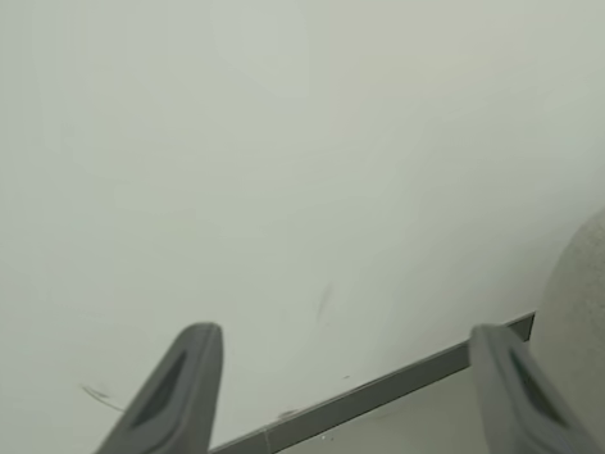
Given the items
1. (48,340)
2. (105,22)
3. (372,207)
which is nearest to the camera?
(105,22)

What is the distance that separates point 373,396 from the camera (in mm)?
853

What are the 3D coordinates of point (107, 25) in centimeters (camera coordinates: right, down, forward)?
(-16.6, -17.2, 56.0)

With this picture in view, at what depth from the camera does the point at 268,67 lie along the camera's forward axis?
0.626m

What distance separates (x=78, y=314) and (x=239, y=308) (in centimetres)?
16.8

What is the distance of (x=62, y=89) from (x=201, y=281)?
0.782 ft

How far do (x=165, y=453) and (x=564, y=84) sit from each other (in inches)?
31.94

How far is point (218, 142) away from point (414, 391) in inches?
18.29

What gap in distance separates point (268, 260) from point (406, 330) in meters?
0.242

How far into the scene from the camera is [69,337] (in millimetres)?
655

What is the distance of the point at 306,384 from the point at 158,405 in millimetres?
743

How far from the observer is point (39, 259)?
613 millimetres

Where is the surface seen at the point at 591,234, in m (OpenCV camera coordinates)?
(0.264, 0.007, 0.556)

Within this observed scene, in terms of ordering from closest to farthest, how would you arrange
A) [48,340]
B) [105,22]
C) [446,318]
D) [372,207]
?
[105,22] < [48,340] < [372,207] < [446,318]

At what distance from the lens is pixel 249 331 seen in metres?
0.739

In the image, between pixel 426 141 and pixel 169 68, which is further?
pixel 426 141

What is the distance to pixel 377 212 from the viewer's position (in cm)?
74.7

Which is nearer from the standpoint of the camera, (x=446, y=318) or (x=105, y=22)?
(x=105, y=22)

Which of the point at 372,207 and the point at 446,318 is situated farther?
the point at 446,318

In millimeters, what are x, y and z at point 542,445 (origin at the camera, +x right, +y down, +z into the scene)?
(29, 26, 73)

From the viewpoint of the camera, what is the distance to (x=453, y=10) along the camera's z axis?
2.222ft

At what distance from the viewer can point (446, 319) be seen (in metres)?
0.867

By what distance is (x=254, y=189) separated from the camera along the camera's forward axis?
2.205ft
